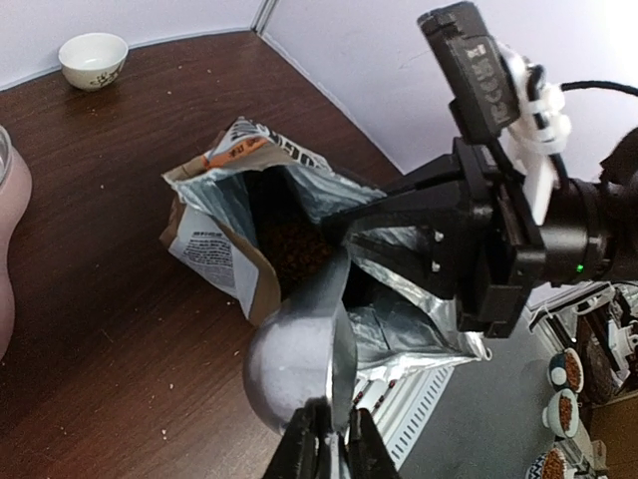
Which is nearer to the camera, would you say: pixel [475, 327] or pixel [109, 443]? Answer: Pixel [475, 327]
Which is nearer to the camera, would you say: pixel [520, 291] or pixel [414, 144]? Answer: Pixel [520, 291]
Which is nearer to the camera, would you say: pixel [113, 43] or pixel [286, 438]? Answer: Pixel [286, 438]
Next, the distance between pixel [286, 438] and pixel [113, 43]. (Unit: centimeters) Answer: 62.5 centimetres
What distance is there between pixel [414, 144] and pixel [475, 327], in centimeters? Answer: 62.8 centimetres
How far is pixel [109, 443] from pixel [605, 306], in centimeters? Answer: 148.2 centimetres
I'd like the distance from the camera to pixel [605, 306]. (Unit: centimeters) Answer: 97.8 centimetres
